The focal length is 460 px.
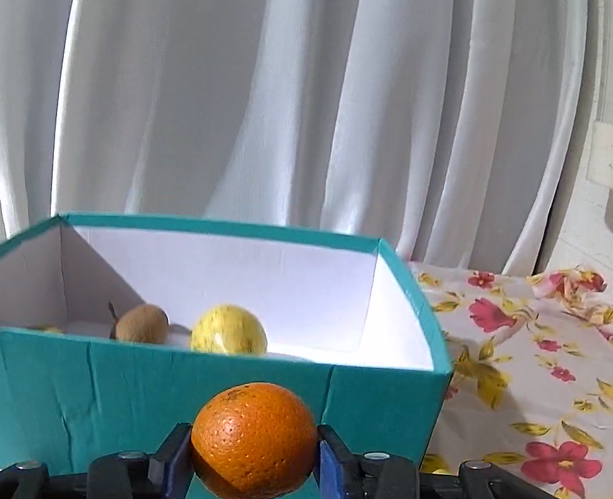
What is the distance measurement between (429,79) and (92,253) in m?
0.44

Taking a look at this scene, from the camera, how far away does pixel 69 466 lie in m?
0.20

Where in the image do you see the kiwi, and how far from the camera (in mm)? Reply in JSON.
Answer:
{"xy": [142, 324], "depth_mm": 344}

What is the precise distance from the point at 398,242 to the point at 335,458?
0.56m

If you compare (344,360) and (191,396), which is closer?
(191,396)

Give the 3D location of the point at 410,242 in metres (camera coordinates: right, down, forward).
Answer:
(0.146, -0.012, 0.639)

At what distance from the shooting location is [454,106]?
57.7 centimetres

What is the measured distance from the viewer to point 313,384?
18.3 cm

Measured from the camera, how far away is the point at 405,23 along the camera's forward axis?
0.52 meters

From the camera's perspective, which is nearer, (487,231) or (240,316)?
(240,316)

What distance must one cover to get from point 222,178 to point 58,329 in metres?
0.28

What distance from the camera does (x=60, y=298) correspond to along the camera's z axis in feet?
1.25

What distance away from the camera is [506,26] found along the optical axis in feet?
1.77

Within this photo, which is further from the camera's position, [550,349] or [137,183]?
[137,183]

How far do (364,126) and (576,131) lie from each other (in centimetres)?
34.5

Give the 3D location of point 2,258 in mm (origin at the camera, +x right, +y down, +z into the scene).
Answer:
(-218, -1, 284)

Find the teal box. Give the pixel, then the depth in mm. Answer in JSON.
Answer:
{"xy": [97, 397], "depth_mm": 183}

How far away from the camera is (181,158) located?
0.55 metres

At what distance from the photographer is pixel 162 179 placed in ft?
1.80
